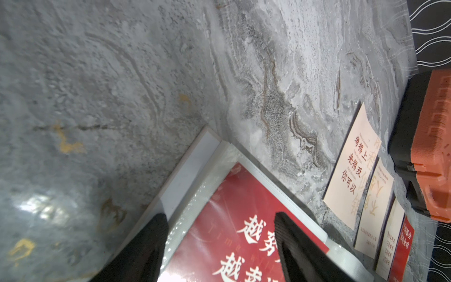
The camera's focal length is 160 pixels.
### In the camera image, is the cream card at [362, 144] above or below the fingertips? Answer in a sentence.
The cream card at [362, 144] appears above the fingertips in the camera image.

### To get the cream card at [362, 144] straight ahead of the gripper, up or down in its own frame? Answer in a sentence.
In the gripper's frame, the vertical direction toward the cream card at [362, 144] is down.

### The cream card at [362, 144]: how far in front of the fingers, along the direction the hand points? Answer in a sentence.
Moving straight along its axis, the tool tip reaches the level of the cream card at [362, 144] after 14.0 cm.

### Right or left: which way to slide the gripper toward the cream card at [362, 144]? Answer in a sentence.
Compared with the jaws, the cream card at [362, 144] is off to the right.

